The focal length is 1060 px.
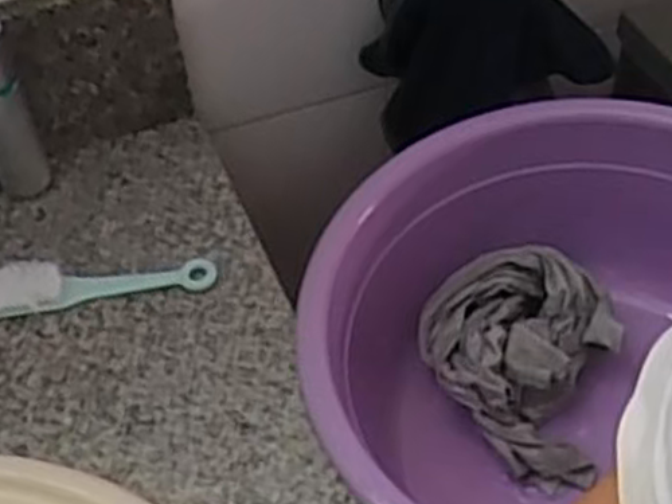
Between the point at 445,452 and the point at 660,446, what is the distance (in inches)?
19.92

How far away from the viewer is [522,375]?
85.8cm

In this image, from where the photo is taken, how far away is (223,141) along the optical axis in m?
1.05

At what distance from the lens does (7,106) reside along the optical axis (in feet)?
2.73

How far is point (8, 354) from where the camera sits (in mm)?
797

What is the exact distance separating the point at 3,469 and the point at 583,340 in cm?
46.1

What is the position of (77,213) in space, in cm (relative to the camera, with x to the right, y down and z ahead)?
(-21.5, -3.3, 88.6)

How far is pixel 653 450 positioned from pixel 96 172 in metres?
0.64

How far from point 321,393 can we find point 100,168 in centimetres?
31.1

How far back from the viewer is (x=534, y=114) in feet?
2.91

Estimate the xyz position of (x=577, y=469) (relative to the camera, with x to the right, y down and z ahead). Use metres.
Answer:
(0.192, 0.172, 0.850)

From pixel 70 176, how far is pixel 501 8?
1.302 feet

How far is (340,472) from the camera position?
72.0 cm

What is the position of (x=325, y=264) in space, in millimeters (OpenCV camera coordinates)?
(-7, 9, 798)

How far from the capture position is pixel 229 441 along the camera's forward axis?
0.74m

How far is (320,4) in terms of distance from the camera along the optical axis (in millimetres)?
947

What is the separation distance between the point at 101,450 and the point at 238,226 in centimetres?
21.8

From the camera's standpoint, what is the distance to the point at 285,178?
1092 mm
